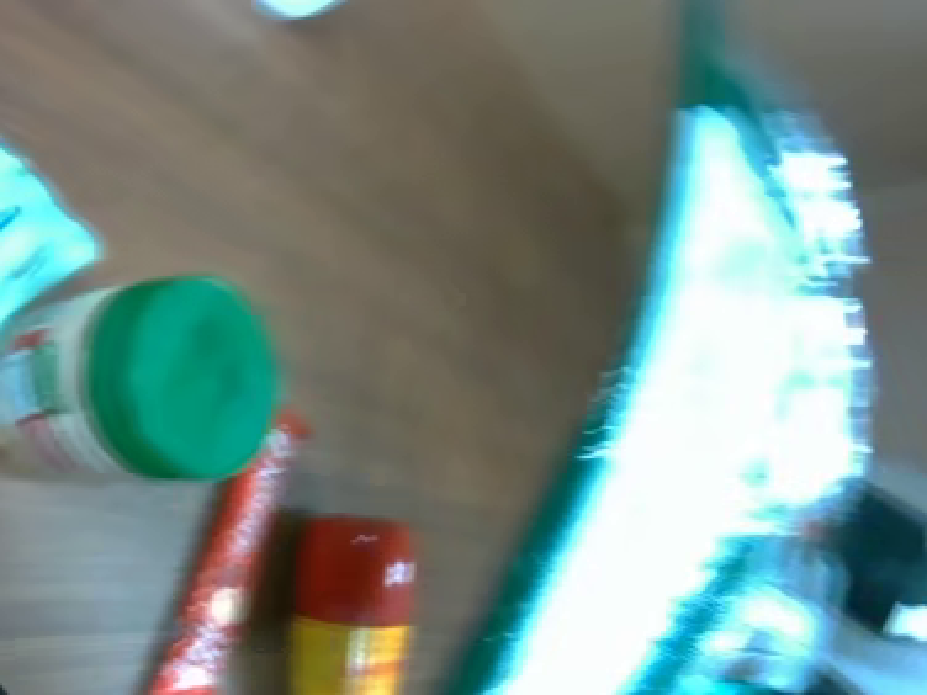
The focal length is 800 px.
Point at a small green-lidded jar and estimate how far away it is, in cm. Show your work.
Pixel: (126, 390)
Endpoints: (124, 287), (124, 474)
Apparent span = 474 − 287 = 187 px
Real span ≈ 5.8 cm
Distance = focal length × real span / apparent span = 800 × 5.8 / 187 = 24.8 cm
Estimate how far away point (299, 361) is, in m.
0.43
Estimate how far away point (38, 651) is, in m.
0.29
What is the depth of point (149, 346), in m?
0.23
